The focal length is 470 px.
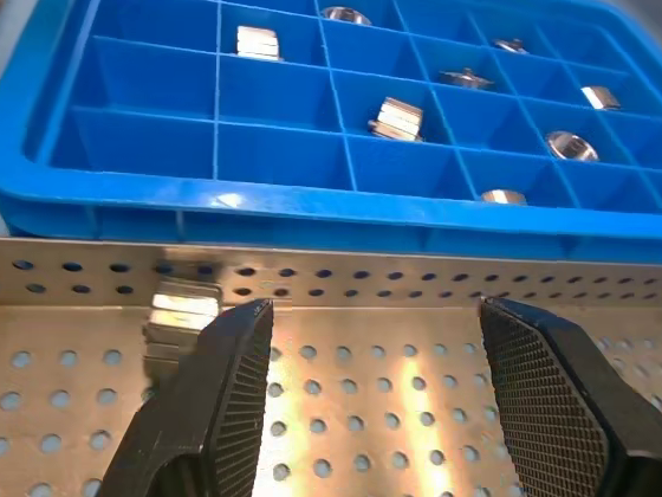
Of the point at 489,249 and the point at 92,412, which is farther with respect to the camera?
the point at 489,249

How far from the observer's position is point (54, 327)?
17.7 cm

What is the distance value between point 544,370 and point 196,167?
184 millimetres

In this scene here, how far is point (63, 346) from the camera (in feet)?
0.571

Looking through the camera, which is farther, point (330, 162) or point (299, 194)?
point (330, 162)

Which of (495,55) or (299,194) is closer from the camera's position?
(299,194)

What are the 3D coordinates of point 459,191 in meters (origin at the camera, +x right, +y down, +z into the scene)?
(0.066, -0.029, 0.243)

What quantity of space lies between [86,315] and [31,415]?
0.040 m

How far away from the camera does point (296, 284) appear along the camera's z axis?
0.652 feet

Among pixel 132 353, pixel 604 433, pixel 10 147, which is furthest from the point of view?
pixel 132 353

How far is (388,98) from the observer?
10.35 inches

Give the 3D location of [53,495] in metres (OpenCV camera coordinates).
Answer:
(-0.090, 0.080, 0.148)

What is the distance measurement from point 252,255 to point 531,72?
27.0 centimetres

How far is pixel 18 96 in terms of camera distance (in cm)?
16.3

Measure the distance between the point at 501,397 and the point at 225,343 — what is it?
0.183ft

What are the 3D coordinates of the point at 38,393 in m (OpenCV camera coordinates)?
(-0.105, 0.052, 0.164)

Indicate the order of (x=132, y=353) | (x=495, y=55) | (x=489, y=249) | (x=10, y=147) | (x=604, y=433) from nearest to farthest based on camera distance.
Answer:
1. (x=604, y=433)
2. (x=10, y=147)
3. (x=132, y=353)
4. (x=489, y=249)
5. (x=495, y=55)

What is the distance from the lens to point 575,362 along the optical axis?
2.82 inches

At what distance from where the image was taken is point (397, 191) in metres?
0.258

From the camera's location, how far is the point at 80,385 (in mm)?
168

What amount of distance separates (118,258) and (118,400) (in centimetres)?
5.2

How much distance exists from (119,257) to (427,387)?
13.8 cm

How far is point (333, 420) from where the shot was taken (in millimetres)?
187
